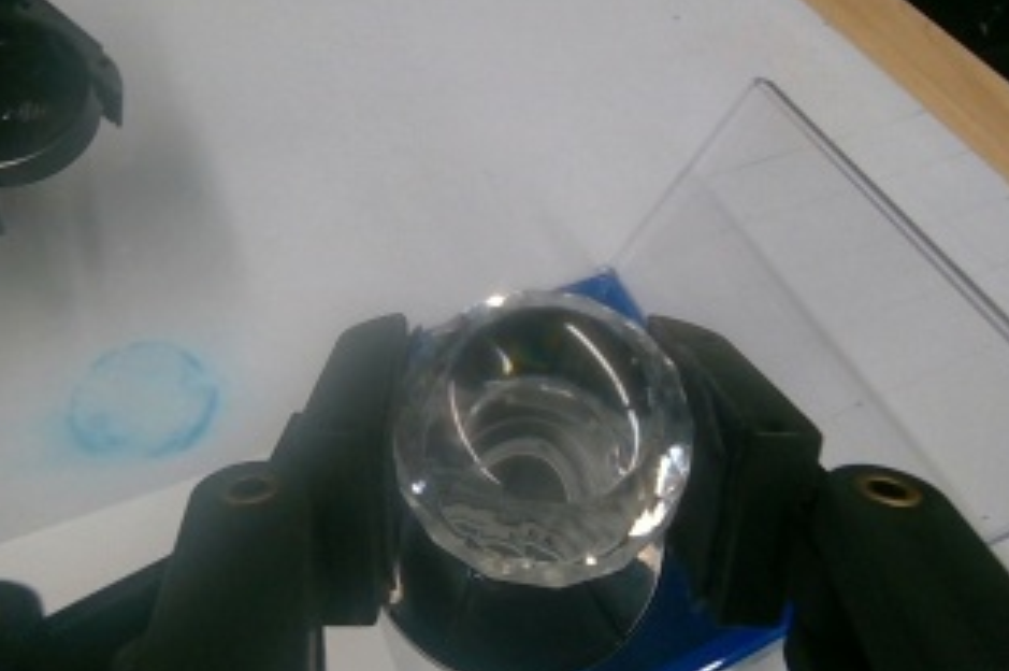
**Question:** Give me the width of the faint round imprint seen at (146, 395), please.
1. 48 millimeters
2. 421 millimeters
3. 99 millimeters
4. 205 millimeters
**Answer:** 1

**Question:** Range to the faint round imprint seen at (146, 395)?
1. 475 millimeters
2. 120 millimeters
3. 239 millimeters
4. 945 millimeters
**Answer:** 3

